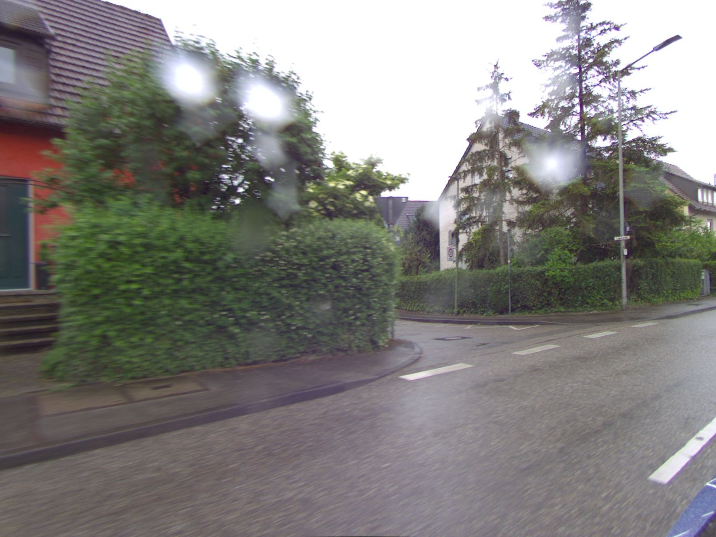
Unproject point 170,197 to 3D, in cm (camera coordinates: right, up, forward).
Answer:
(-320, 118, 761)

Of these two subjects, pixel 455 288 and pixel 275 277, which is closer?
pixel 275 277

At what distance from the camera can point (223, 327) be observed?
623cm

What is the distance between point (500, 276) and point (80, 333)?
14995 millimetres

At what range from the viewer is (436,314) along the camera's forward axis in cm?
2055

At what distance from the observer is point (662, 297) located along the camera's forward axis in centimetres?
1829

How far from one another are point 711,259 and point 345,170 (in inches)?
889

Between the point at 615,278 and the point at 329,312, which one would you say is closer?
the point at 329,312

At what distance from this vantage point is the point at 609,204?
18795 mm

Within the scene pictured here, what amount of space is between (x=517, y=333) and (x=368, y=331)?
16.6 feet

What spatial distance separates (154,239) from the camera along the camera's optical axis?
5559 mm

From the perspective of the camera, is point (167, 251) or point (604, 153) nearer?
point (167, 251)

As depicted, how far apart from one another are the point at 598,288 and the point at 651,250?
463 centimetres

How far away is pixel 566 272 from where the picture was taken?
15.4 metres

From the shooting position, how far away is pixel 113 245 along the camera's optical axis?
5.32m

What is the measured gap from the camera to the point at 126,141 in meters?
6.26

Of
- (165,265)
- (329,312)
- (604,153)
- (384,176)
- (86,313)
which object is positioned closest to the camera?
(86,313)

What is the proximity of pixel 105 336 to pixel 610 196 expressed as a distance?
63.8 ft

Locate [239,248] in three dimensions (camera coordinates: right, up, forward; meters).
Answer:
(-1.66, 0.27, 6.25)

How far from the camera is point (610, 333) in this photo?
33.7ft

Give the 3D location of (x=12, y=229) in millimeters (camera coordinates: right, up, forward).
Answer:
(-6904, 744, 8960)

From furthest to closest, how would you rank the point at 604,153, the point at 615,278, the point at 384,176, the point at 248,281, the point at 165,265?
the point at 604,153, the point at 615,278, the point at 384,176, the point at 248,281, the point at 165,265

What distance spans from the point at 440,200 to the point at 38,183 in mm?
26786
